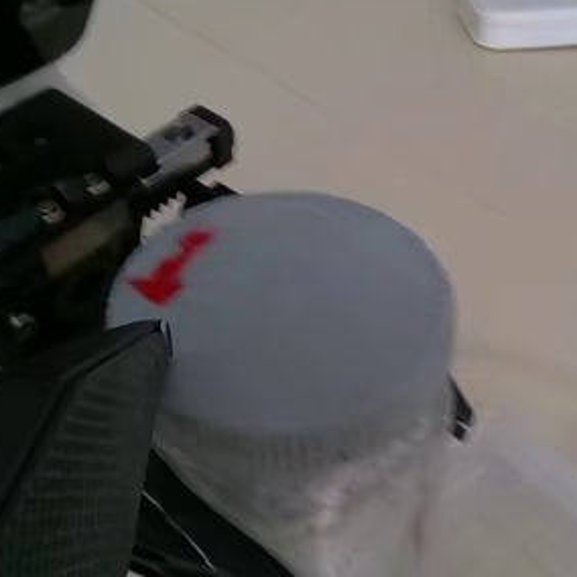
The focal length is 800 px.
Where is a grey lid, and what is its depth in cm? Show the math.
Position in the image: (307, 315)
Edges: (108, 318), (452, 318)
Size in pixels = 452 - 108 = 344 px
True size ≈ 5.1 cm
Distance from the camera = focal length * true size / size in pixels = 800 * 5.1 / 344 = 11.9 cm
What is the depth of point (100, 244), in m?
0.152
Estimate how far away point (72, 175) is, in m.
0.145
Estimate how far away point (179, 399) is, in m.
0.107
